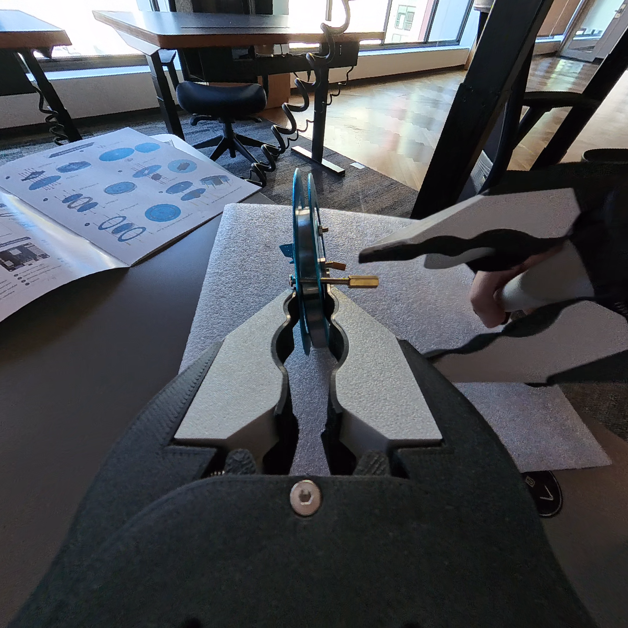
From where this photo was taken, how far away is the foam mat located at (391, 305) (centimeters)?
24.3 centimeters.
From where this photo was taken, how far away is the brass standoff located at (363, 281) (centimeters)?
13.4 centimeters.
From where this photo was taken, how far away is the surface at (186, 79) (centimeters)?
175.9 centimeters.
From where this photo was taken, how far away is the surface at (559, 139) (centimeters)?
106.9 centimeters.
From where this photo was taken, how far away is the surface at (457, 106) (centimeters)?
46.1 centimeters.
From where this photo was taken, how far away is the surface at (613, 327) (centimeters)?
11.1 centimeters.
